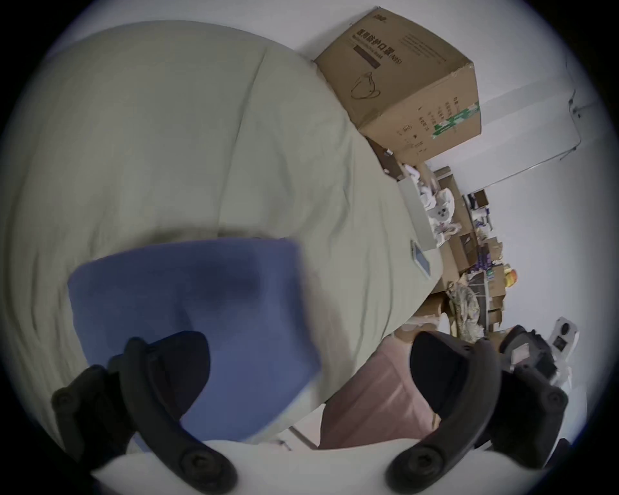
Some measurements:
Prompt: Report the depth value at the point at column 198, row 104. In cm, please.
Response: About 18.6 centimetres from the camera.

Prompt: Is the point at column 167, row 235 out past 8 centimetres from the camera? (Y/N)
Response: Y

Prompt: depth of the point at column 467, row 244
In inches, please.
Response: 42.7 inches.

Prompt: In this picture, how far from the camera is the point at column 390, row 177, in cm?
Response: Maybe 54.4 centimetres.

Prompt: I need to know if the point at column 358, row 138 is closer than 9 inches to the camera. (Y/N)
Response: N

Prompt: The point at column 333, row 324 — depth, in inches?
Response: It's about 9.1 inches away.

